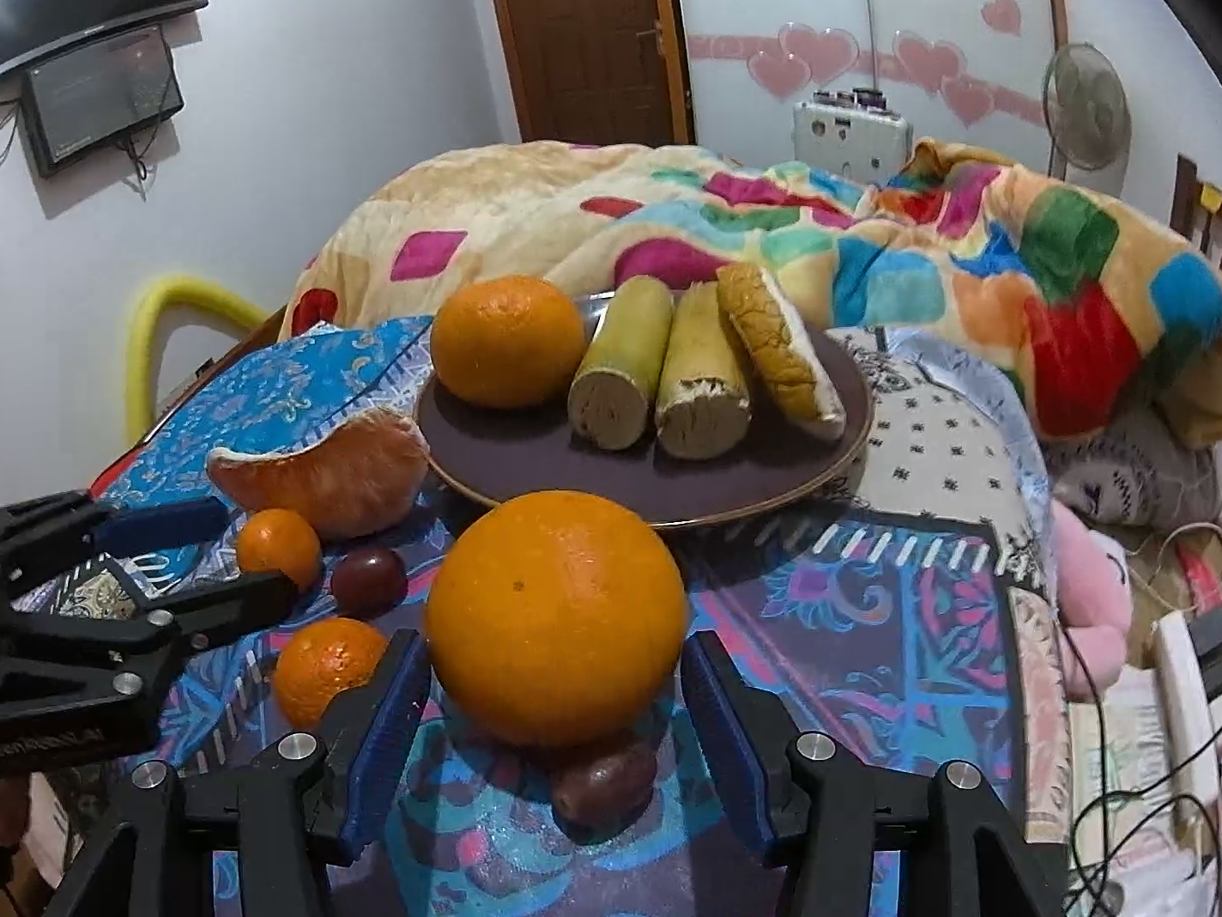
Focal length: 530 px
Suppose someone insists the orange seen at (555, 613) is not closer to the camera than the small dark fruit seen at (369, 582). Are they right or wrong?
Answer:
wrong
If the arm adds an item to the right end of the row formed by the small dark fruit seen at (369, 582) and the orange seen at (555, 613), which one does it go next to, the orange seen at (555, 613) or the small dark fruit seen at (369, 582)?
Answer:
the orange
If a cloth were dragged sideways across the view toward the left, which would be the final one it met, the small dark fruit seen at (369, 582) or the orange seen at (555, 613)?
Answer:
the small dark fruit
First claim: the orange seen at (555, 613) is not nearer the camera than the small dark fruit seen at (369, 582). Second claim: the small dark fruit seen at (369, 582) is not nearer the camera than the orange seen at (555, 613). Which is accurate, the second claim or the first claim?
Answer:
the second claim
